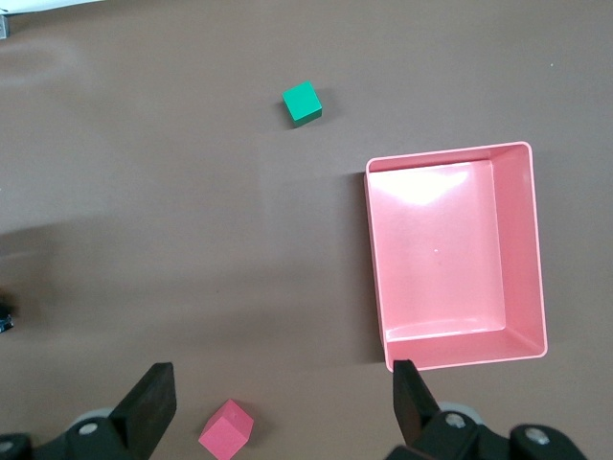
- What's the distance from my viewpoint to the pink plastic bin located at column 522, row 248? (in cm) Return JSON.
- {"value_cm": 57.4}
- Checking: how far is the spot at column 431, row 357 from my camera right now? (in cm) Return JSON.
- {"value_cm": 57.4}
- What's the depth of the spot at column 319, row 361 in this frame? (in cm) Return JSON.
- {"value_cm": 65.4}
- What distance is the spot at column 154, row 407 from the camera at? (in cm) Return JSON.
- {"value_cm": 13.0}
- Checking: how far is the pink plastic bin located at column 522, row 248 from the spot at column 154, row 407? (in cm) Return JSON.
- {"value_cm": 59.0}
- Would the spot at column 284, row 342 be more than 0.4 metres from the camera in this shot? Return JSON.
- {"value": true}
